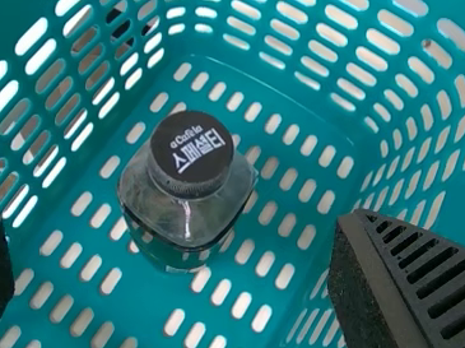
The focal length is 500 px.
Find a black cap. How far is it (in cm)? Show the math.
Pixel: (191, 144)
Opposite edges: (191, 111), (191, 198)
Span in pixels = 198 - 111 = 87 px
Physical span ≈ 4.1 cm
Distance from the camera = focal length × physical span / span in pixels = 500 × 4.1 / 87 = 23.6 cm
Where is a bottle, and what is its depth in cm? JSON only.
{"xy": [185, 186], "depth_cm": 22.4}
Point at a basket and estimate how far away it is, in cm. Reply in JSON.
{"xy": [386, 70], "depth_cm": 35.6}
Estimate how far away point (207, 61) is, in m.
0.44
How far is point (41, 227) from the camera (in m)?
0.37
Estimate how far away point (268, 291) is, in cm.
37.5
